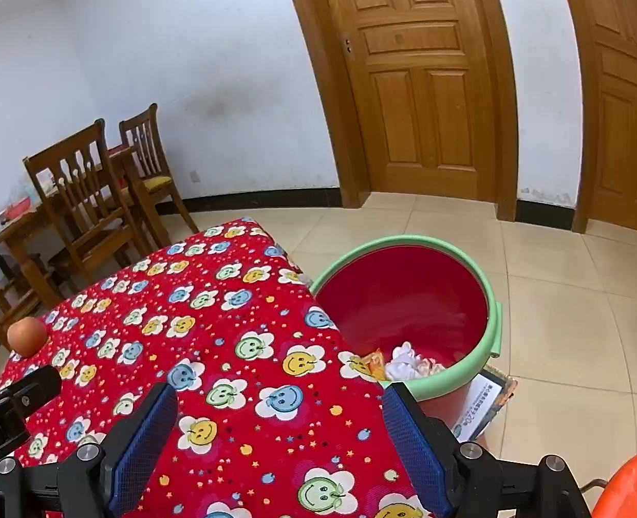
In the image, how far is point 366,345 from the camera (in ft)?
1.74

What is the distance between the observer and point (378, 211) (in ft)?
5.72

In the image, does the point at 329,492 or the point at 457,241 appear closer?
the point at 329,492

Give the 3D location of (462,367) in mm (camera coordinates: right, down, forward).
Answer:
(138, 96, 264)

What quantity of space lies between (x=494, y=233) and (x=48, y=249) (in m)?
2.67

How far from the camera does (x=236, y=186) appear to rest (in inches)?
83.42

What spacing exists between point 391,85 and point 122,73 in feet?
6.39

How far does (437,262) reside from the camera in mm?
422

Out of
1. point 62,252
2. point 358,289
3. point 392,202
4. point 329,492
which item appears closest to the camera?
point 329,492

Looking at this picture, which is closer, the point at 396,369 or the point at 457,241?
the point at 396,369

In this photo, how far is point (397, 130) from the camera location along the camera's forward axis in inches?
66.23

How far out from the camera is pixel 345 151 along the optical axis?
165.6 centimetres

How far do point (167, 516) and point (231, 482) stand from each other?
0.06 m

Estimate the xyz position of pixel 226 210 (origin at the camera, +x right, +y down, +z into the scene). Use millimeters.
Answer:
(-657, -358, 2221)

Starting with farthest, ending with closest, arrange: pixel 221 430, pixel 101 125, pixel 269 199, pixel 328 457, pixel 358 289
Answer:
pixel 269 199
pixel 101 125
pixel 358 289
pixel 221 430
pixel 328 457

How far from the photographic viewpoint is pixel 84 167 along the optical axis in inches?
40.59

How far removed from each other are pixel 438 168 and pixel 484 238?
1.772 feet

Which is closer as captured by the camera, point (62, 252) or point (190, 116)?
point (62, 252)

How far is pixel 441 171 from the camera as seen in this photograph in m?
1.69

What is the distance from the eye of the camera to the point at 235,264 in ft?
1.42

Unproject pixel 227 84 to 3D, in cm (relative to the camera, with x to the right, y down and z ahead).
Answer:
(-50.9, -107.4, 166.3)

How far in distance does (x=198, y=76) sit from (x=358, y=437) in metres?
2.11

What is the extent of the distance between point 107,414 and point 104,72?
280.8cm
